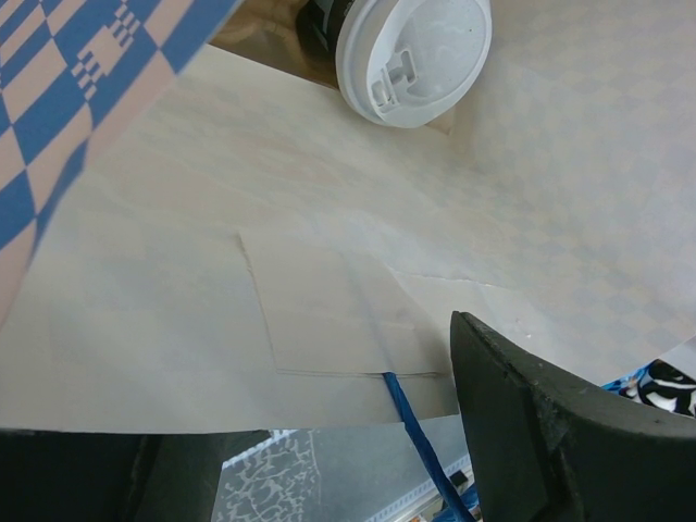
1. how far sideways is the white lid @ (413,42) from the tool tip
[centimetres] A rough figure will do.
right by 4 centimetres
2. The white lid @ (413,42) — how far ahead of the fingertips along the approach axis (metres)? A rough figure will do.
roughly 0.17 metres
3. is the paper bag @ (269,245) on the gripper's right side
no
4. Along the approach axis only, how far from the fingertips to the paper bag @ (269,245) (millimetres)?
roughly 29 millimetres
